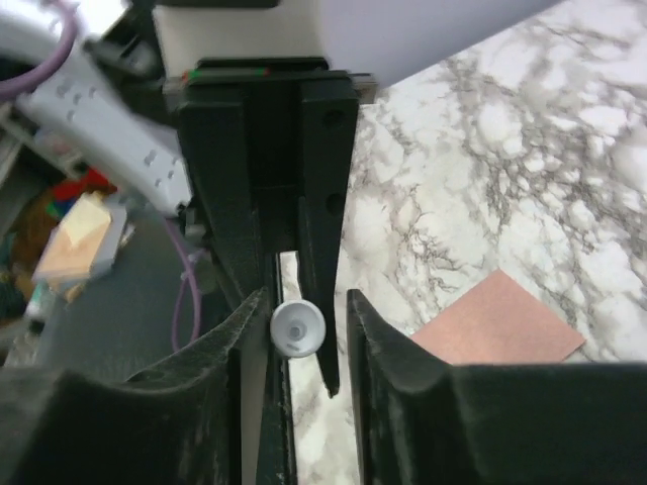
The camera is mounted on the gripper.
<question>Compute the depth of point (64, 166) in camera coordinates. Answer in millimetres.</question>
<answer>Around 2286 millimetres.</answer>
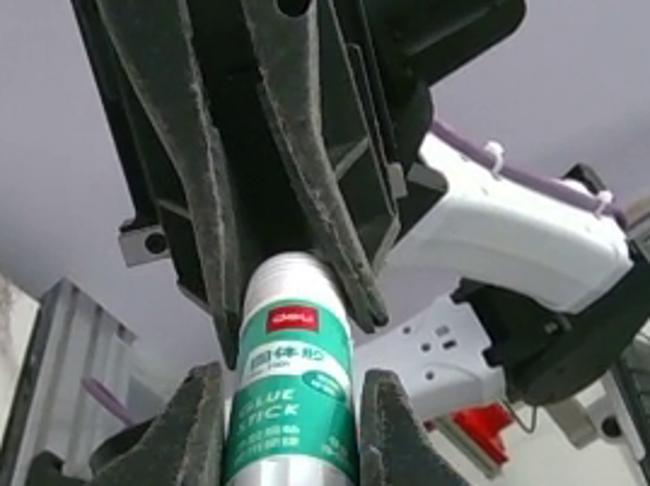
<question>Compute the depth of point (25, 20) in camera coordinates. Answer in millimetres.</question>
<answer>Around 743 millimetres.</answer>
